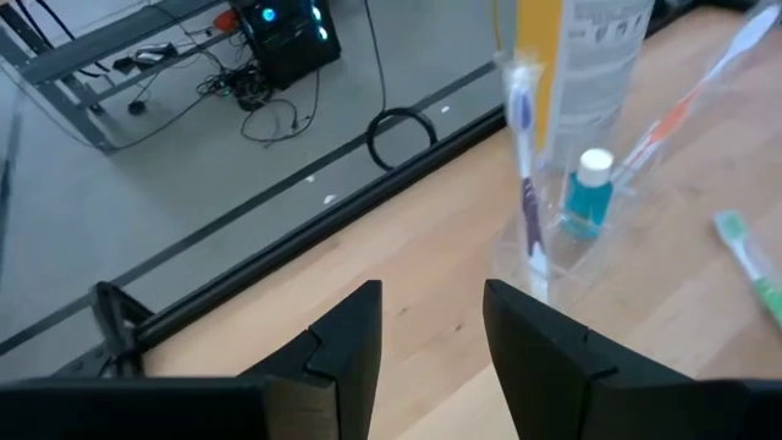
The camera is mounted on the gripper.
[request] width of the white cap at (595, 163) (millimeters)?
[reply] 22
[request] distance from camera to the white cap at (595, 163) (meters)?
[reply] 0.300
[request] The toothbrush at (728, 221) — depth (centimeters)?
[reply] 34.0
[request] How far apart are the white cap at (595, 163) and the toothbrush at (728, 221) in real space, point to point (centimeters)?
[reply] 15.0
